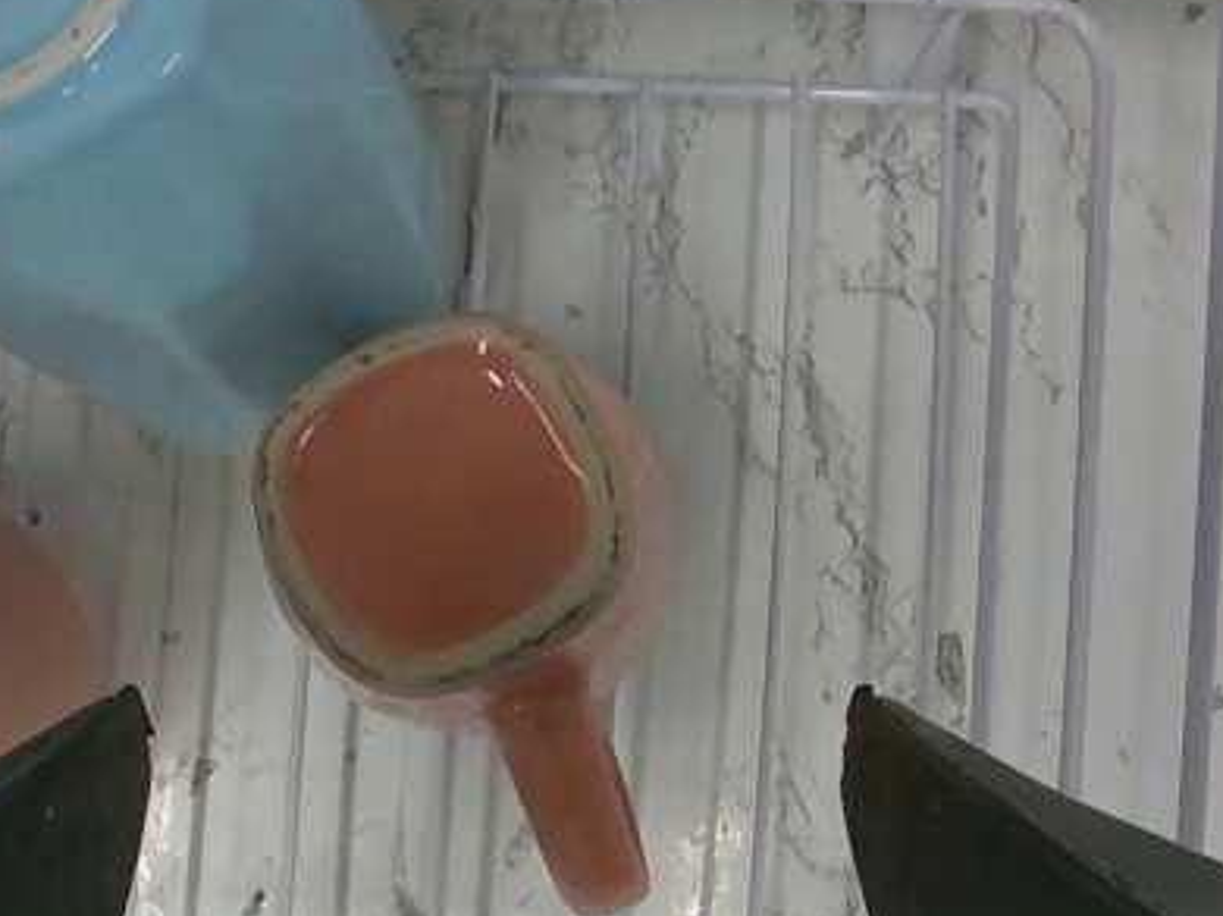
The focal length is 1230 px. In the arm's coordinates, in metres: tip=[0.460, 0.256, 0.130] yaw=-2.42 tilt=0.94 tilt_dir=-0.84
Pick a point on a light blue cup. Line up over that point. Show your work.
Light blue cup: pixel (58, 51)
Spot straight below the gripper: (493, 728)
Gap right in the picture ≈ -0.045 m
Gap up in the picture ≈ 0.073 m
Picture right, in the arm's axes = (cos(yaw), sin(yaw)) = (cos(-2.42), sin(-2.42)) = (-0.751, -0.661)
Picture up, in the arm's axes = (-sin(yaw), cos(yaw)) = (0.661, -0.751)
Move = gap right · picture right + gap up · picture up = -0.045 · (-0.751, -0.661) + 0.073 · (0.661, -0.751) = (0.082, -0.025) m
New position = tip + move = (0.460, 0.256) + (0.082, -0.025) = (0.542, 0.231) m
Length of the move = √(0.082² + (-0.025)²) = 0.086 m
Lined up before moving (within 0.02 m)? 0.086 ≥ 0.02, so no
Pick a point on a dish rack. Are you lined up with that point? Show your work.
Dish rack: pixel (810, 192)
Spot straight below the gripper: (493, 728)
Gap right in the picture ≈ 0.066 m
Gap up in the picture ≈ 0.107 m
Picture right, in the arm's axes = (cos(yaw), sin(yaw)) = (cos(-2.42), sin(-2.42)) = (-0.751, -0.661)
Picture up, in the arm's axes = (-sin(yaw), cos(yaw)) = (0.661, -0.751)
Move = gap right · picture right + gap up · picture up = 0.066 · (-0.751, -0.661) + 0.107 · (0.661, -0.751) = (0.021, -0.124) m
New position = tip + move = (0.460, 0.256) + (0.021, -0.124) = (0.481, 0.132) m
Length of the move = √(0.021² + (-0.124)²) = 0.126 m
Lined up (within 0.02 m)? 0.126 ≥ 0.02, so no
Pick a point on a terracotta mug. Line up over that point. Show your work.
Terracotta mug: pixel (462, 494)
Spot straight below the gripper: (493, 728)
Gap right in the picture ≈ -0.004 m
Gap up in the picture ≈ 0.029 m
Picture right, in the arm's axes = (cos(yaw), sin(yaw)) = (cos(-2.42), sin(-2.42)) = (-0.751, -0.661)
Picture up, in the arm's axes = (-sin(yaw), cos(yaw)) = (0.661, -0.751)
Move = gap right · picture right + gap up · picture up = -0.004 · (-0.751, -0.661) + 0.029 · (0.661, -0.751) = (0.022, -0.019) m
New position = tip + move = (0.460, 0.256) + (0.022, -0.019) = (0.482, 0.237) m
Length of the move = √(0.022² + (-0.019)²) = 0.029 m
Lined up before moving (within 0.02 m)? 0.029 ≥ 0.02, so no
